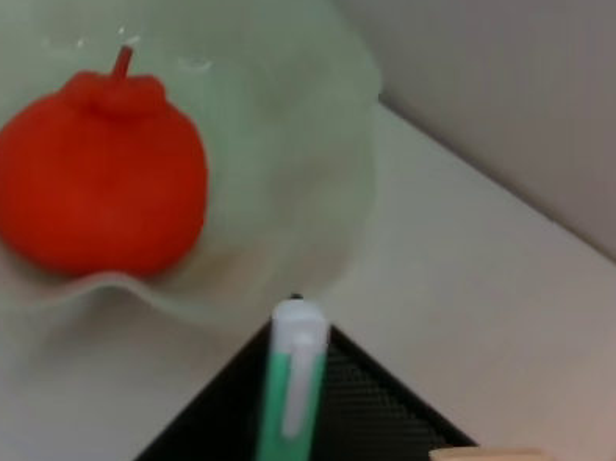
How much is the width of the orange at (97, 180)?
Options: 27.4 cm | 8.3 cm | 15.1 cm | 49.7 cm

8.3 cm

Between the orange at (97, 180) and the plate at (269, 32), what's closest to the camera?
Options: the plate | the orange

the orange

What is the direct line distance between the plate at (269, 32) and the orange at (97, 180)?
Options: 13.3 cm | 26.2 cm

13.3 cm

